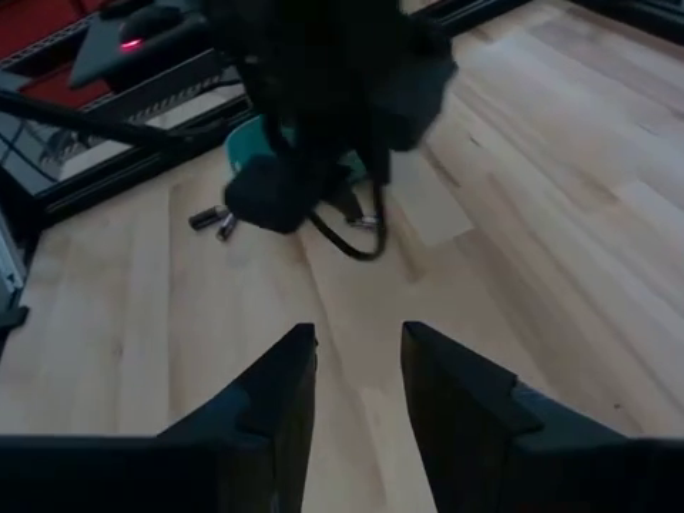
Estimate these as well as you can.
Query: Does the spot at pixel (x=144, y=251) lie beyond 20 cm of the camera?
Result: Yes
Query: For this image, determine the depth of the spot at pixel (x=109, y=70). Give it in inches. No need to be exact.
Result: 31
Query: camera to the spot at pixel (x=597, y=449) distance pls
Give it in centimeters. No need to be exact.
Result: 4
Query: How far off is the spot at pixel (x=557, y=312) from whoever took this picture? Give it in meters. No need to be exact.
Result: 0.30
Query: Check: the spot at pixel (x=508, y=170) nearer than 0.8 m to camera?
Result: Yes
